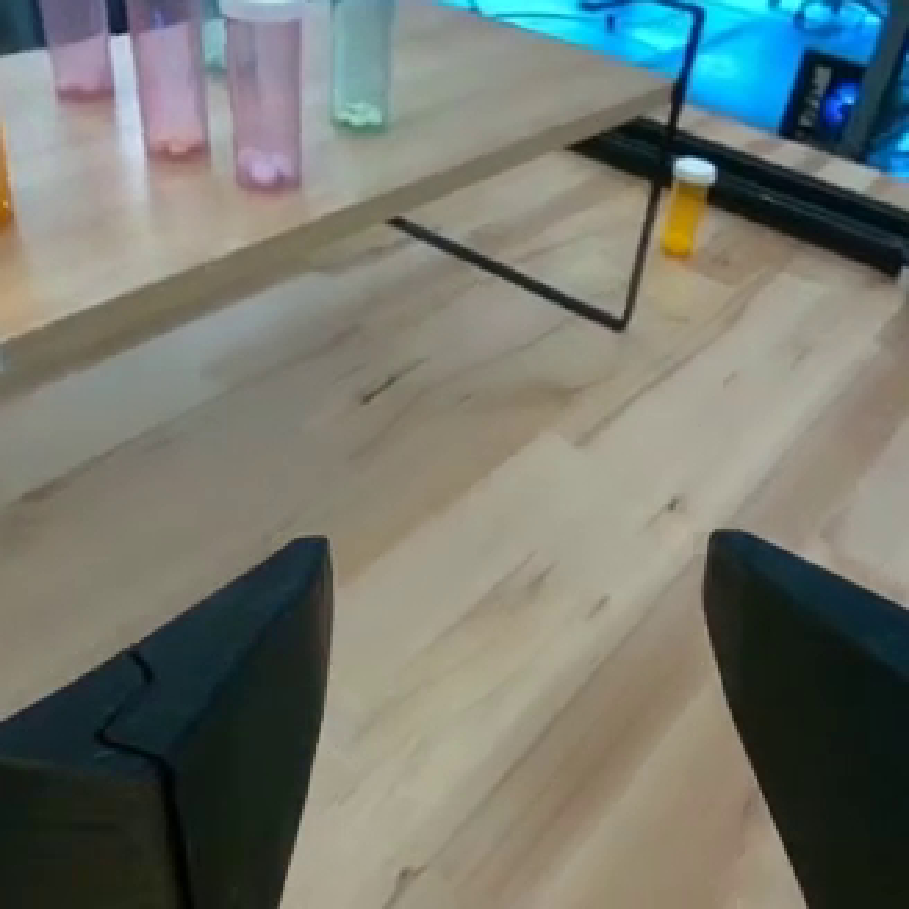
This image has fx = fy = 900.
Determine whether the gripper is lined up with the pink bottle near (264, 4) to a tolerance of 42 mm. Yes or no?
No.
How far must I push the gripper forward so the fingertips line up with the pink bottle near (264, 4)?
About 194 mm.
